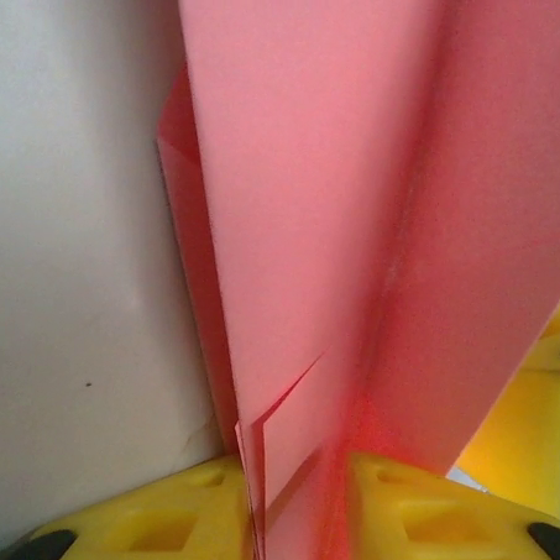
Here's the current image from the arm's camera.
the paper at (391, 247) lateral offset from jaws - right by 16 mm
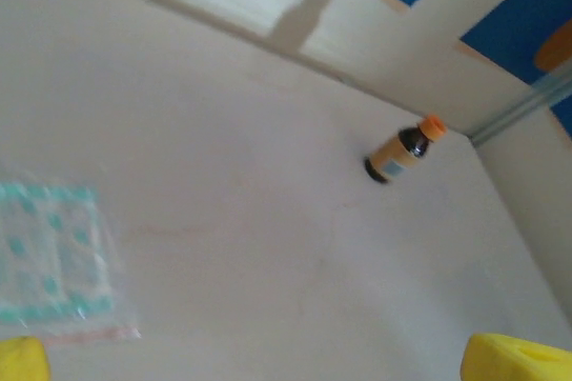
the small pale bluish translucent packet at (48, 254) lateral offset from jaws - left by 127 mm
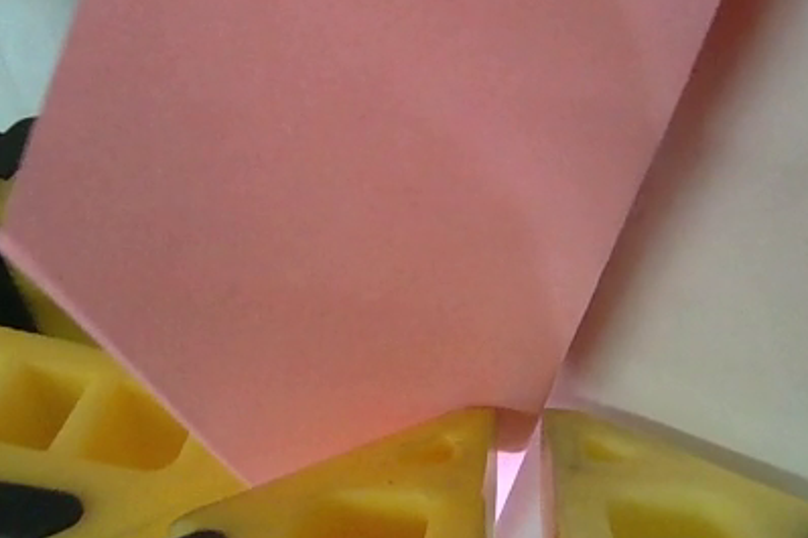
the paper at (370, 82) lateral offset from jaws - left by 13 mm
